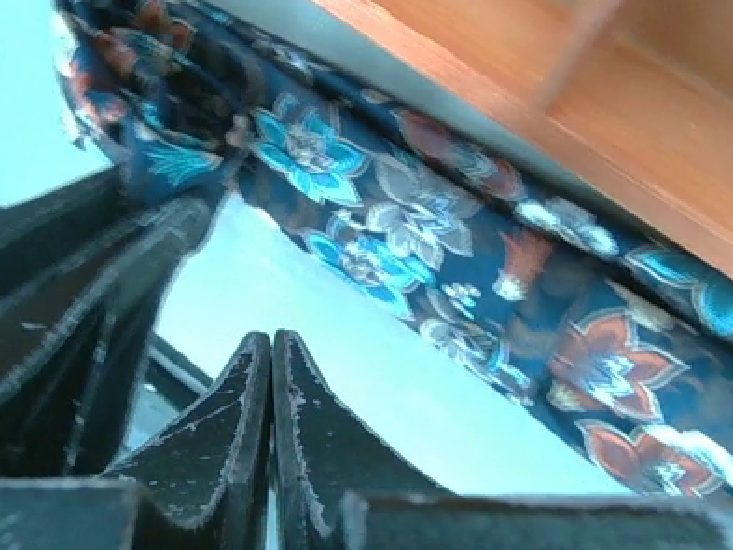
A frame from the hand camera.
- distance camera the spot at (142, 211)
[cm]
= 19.0
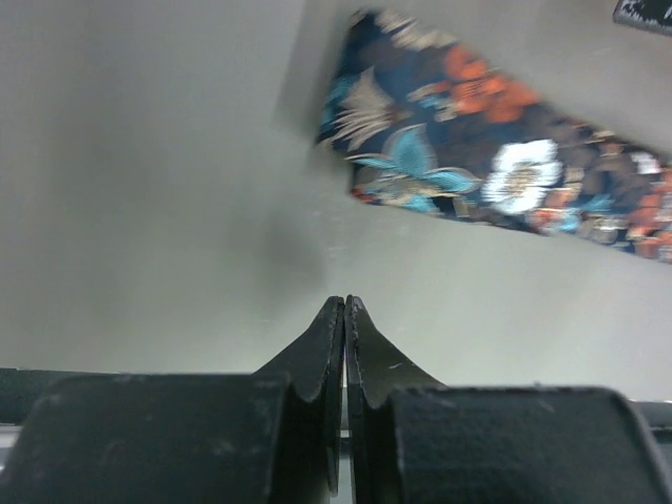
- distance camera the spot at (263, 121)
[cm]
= 13.3
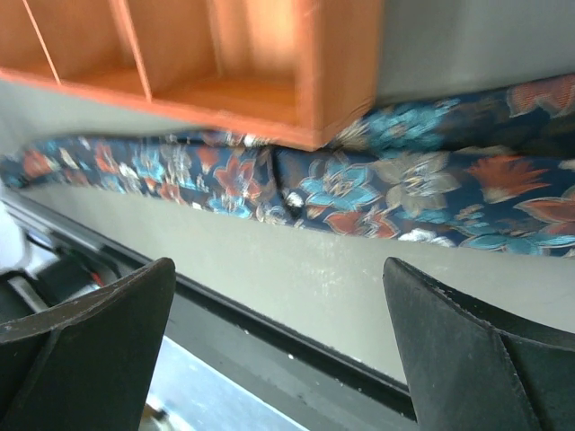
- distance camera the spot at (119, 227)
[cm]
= 40.0
